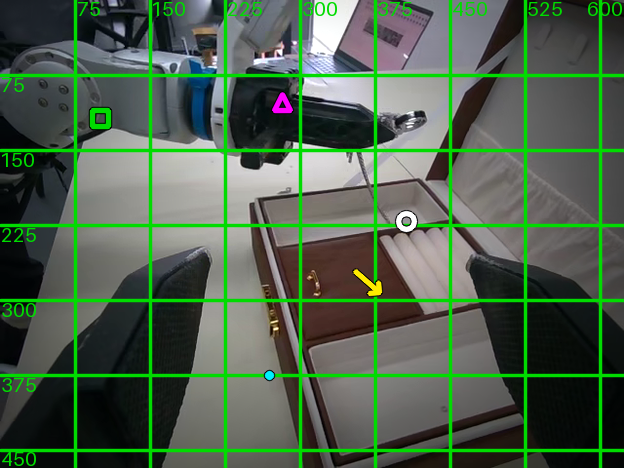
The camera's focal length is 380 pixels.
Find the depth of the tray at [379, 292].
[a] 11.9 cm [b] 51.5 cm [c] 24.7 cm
c
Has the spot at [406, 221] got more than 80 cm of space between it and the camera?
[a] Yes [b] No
b
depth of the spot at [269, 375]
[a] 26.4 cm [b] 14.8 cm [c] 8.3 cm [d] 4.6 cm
a
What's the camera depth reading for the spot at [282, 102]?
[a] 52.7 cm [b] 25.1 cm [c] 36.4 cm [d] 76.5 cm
b
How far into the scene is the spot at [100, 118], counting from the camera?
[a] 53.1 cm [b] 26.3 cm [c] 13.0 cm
b
